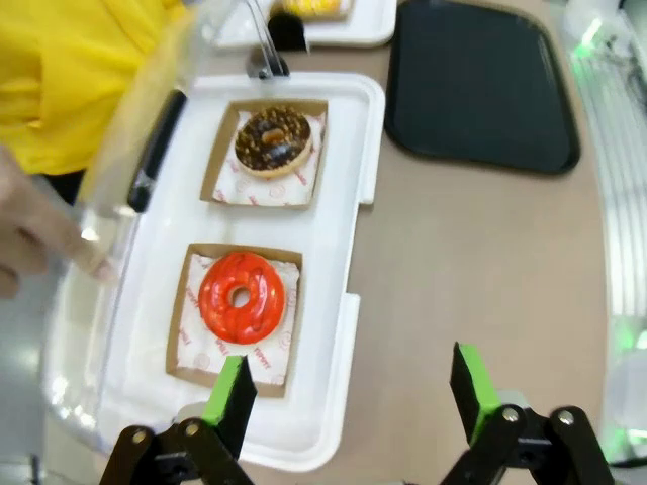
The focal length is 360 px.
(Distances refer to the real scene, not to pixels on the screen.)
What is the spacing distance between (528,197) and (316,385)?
0.32 metres

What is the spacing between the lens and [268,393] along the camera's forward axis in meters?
0.34

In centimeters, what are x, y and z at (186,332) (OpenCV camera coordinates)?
(-15.8, 7.8, 37.2)

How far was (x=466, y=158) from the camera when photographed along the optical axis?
0.40 metres

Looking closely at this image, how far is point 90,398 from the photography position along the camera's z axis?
198 millimetres

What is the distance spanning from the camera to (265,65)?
1.389ft

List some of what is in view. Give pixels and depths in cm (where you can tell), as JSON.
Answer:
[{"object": "red-glazed ring donut", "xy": [240, 298]}, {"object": "large black tray", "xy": [475, 87], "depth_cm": 43.0}]

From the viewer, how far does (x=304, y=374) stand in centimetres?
35.5

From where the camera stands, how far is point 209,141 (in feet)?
1.47

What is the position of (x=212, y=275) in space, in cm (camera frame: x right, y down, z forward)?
(-12.0, 1.4, 35.6)

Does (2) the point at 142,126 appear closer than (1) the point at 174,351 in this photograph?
Yes

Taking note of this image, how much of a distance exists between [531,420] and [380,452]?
0.910 feet

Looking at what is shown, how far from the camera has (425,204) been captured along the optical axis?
394 mm

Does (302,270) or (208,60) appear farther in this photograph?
(208,60)

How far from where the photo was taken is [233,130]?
0.44 metres

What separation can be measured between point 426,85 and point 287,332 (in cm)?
36.0

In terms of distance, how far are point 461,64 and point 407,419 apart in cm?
46.5

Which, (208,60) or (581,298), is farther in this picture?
(208,60)
